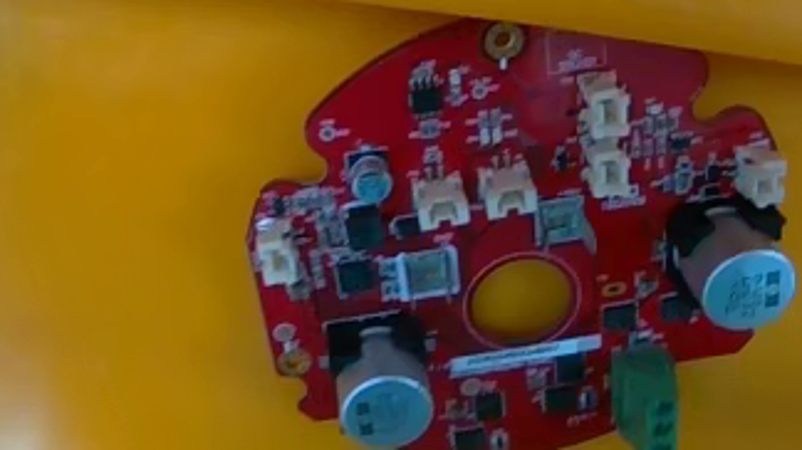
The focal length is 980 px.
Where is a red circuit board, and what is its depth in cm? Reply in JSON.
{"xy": [441, 102], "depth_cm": 15.5}
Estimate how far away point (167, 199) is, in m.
0.17
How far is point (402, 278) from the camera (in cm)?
17.1
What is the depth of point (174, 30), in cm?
16.3
